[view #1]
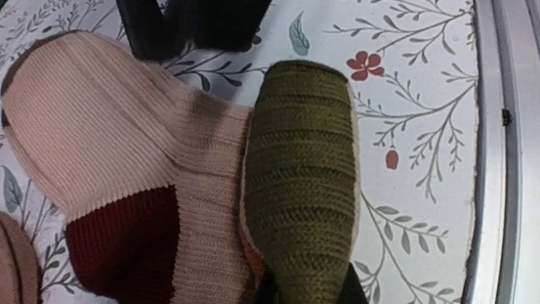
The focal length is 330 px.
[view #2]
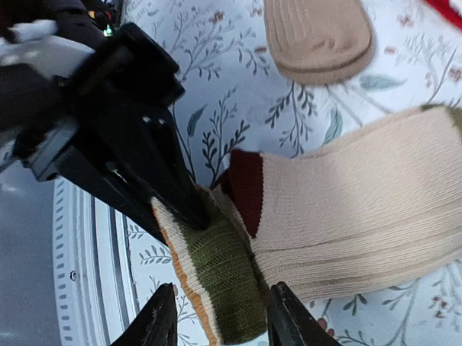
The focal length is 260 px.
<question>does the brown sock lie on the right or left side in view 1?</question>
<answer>left</answer>
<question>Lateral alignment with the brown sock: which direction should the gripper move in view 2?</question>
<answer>right</answer>
